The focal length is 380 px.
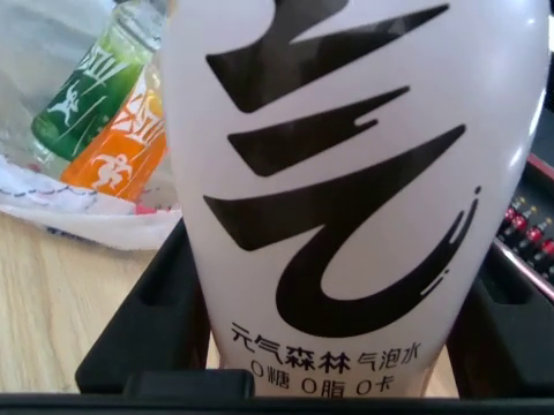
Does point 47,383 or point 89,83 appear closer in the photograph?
point 47,383

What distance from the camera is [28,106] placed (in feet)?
1.465

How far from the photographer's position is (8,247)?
28.7cm

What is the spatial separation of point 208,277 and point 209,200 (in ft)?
0.066

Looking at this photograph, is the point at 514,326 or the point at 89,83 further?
the point at 89,83

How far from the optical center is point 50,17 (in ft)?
1.288

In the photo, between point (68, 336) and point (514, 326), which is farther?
point (68, 336)

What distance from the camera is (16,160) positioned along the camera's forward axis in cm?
36.1

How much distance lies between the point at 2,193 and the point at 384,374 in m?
0.318

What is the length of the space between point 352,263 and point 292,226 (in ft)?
0.041

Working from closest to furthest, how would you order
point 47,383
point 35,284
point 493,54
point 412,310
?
point 493,54, point 412,310, point 47,383, point 35,284

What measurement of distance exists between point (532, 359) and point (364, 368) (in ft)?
0.100

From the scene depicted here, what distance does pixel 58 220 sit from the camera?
0.311 meters

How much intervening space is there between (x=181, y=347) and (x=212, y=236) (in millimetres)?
22

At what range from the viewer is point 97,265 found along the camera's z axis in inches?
13.30

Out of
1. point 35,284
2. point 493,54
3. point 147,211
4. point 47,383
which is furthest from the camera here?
point 147,211

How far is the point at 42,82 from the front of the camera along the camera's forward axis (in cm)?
44.5

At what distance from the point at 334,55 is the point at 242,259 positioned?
38mm

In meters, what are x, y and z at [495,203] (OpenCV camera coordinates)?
(0.037, -0.001, 0.063)

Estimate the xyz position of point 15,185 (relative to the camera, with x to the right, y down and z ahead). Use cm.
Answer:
(-20.3, -1.7, 30.3)

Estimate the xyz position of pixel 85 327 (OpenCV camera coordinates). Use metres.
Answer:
(-0.137, 0.087, 0.279)

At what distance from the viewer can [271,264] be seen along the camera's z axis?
0.220 ft

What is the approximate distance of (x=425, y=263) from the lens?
65mm
